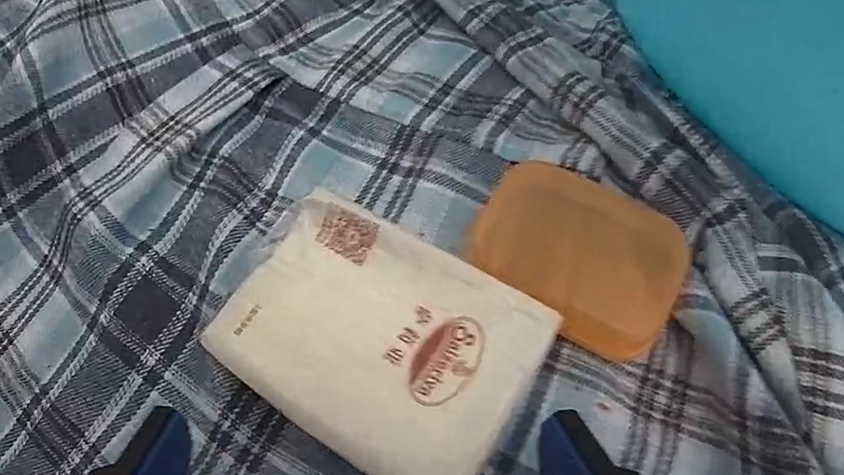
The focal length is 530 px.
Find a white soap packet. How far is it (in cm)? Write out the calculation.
Position in the image: (374, 339)
Endpoints: (319, 439), (436, 247)
Size in the image = √((436 - 319)² + (439 - 247)²) = 225 px
True size ≈ 5.5 cm
Distance = focal length · true size / size in the image = 530 · 5.5 / 225 = 13.0 cm
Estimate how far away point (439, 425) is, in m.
0.12
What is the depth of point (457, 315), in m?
0.13
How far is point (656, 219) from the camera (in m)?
0.13
